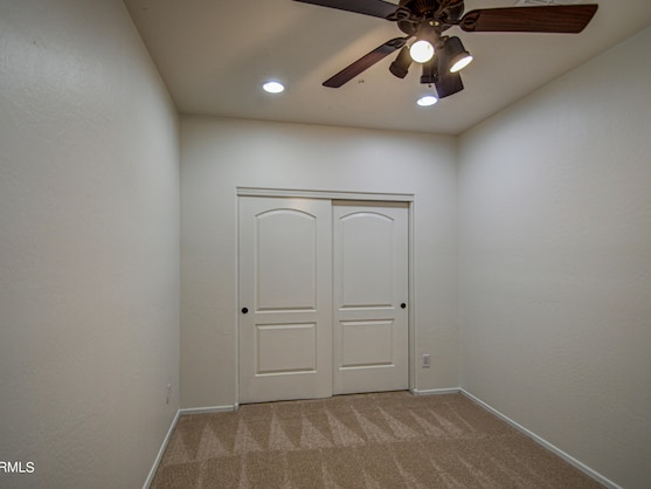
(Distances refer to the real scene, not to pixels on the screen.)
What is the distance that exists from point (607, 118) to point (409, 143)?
1.63 meters

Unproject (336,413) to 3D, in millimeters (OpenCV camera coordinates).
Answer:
(92, 1478, 2888)

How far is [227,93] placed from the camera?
2.54m

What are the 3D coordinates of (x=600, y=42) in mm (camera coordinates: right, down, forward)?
(1602, -1176, 1917)

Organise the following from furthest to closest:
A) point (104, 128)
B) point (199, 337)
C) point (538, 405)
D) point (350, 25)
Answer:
point (199, 337)
point (538, 405)
point (350, 25)
point (104, 128)

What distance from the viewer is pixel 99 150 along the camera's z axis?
4.43 feet

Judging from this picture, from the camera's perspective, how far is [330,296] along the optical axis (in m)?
3.25

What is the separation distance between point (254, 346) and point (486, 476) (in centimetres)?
203

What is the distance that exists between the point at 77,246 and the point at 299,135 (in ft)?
7.60

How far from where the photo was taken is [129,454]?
165 cm

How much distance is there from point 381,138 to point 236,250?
1.80 metres

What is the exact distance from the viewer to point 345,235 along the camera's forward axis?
332 cm

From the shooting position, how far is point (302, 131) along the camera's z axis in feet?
10.3

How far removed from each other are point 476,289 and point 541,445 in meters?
1.30

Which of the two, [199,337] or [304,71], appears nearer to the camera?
[304,71]

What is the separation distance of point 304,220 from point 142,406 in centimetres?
195

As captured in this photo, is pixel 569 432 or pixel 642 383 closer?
pixel 642 383

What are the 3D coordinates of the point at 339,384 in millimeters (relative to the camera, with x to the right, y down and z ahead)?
(139, 1384, 3269)

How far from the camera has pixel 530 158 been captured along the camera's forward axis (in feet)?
8.39

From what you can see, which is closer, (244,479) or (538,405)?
(244,479)

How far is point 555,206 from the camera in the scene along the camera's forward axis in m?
2.32

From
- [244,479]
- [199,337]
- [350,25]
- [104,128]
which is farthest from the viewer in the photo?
[199,337]

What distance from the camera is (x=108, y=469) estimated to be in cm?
139
